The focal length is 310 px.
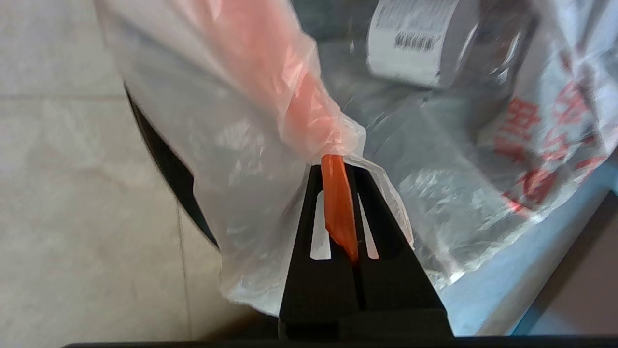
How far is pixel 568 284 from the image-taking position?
104.0 cm

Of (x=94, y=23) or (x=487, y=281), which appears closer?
(x=94, y=23)

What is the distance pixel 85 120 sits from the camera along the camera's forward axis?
331 mm

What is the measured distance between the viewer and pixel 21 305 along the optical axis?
39.8cm

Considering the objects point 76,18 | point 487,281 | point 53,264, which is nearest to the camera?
point 76,18

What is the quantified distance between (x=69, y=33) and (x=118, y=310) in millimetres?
376

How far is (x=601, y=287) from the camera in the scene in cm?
96.9

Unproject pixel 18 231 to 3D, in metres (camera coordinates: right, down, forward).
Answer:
(-0.325, 0.060, 0.354)

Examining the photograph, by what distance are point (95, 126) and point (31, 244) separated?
0.165 meters

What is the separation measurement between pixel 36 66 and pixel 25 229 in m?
0.188

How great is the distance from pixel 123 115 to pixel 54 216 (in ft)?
0.482

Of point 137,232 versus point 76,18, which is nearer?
point 76,18

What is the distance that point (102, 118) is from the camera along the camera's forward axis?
13.27 inches

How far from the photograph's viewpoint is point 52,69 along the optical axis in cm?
29.8

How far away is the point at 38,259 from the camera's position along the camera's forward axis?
0.380m

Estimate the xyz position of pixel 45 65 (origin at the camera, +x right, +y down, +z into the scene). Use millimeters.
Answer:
(-245, -105, 294)

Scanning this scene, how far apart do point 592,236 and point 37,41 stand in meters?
1.382

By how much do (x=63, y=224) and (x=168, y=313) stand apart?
0.222 m

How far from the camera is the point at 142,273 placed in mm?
454

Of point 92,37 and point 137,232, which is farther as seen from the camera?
point 137,232

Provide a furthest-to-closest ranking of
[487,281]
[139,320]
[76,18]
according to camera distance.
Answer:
[487,281]
[139,320]
[76,18]

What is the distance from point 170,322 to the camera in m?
0.516

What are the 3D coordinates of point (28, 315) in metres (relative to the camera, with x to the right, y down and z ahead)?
(-0.362, 0.179, 0.408)
